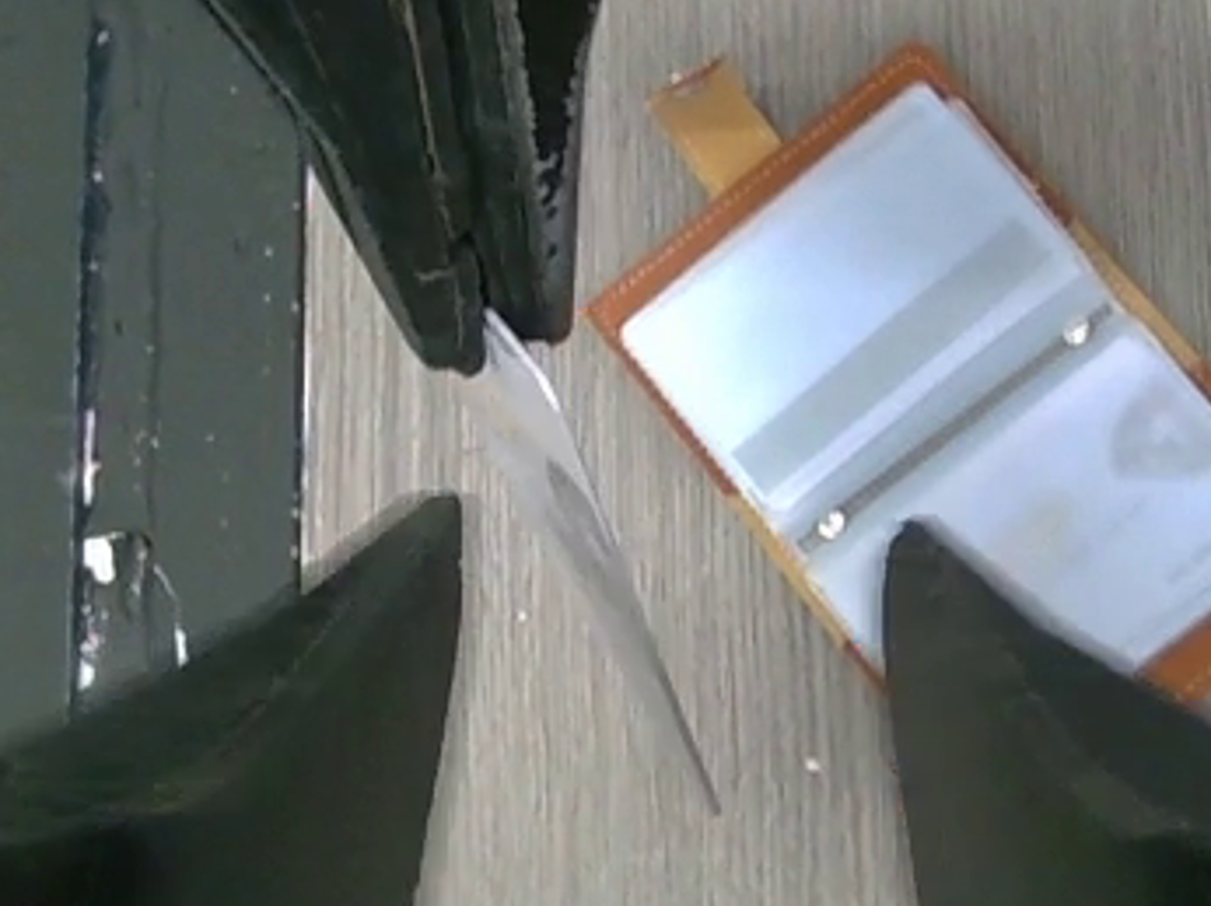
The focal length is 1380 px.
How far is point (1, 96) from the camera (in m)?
0.367
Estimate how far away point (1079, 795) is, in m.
0.070
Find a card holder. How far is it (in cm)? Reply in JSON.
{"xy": [883, 337], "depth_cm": 31.7}
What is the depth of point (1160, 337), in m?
0.309
